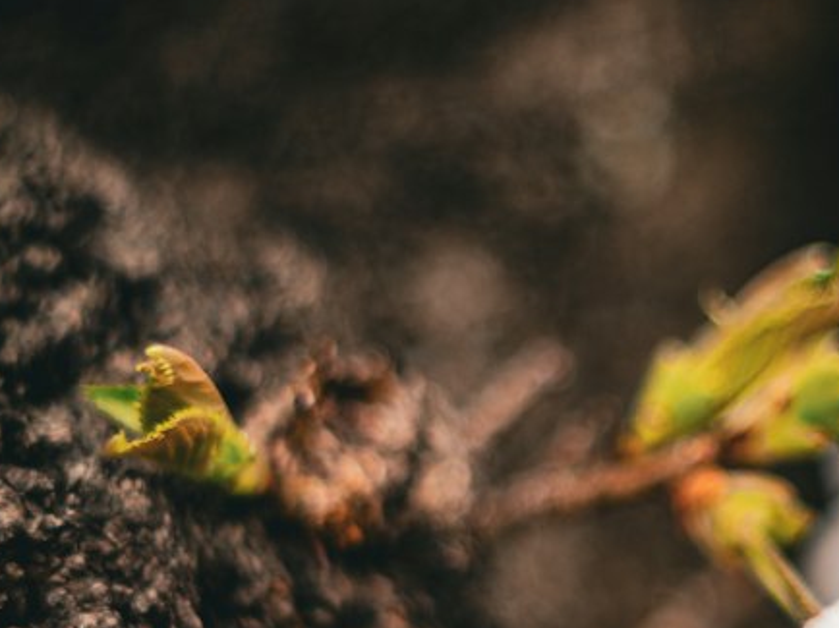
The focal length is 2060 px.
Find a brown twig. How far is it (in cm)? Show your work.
Location: (590, 484)
Edge pixels: (474, 518), (718, 447)
Apparent size = sqrt((718 - 474)^2 + (518 - 447)^2) = 254 px
Physical size ≈ 1.6 cm
Depth = focal length * physical size / apparent size = 2060 * 1.6 / 254 = 13.0 cm
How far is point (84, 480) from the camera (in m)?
0.111
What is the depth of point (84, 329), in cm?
11.8
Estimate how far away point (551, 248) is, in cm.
16.1
